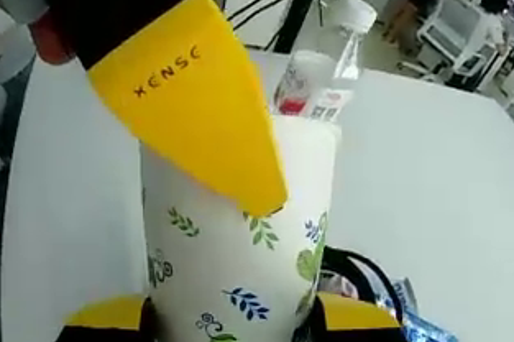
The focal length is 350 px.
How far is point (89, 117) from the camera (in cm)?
31.7
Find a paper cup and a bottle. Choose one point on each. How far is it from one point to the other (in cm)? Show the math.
Paper cup: pixel (230, 272), depth: about 8.5 cm
Bottle: pixel (322, 74), depth: about 25.9 cm
Difference in the image plane: about 11.4 cm
Depth difference = 25.9 - 8.5 = 17.4 cm
Distance = sqrt(difference in the image plane^2 + depth difference^2) = sqrt(11.4^2 + 17.4^2) = 20.8 cm
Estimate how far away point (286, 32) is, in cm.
65.3
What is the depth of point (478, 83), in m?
2.717
